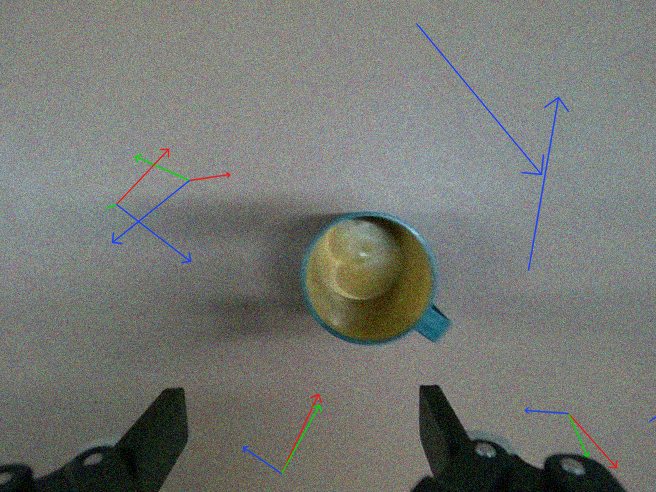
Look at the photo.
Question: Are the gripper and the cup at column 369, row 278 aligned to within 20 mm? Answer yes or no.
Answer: No.

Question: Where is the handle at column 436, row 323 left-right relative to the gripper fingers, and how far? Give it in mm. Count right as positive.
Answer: +83

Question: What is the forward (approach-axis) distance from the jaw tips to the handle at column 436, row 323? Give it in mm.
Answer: 102

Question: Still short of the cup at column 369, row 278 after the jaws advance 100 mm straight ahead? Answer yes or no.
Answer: Yes.

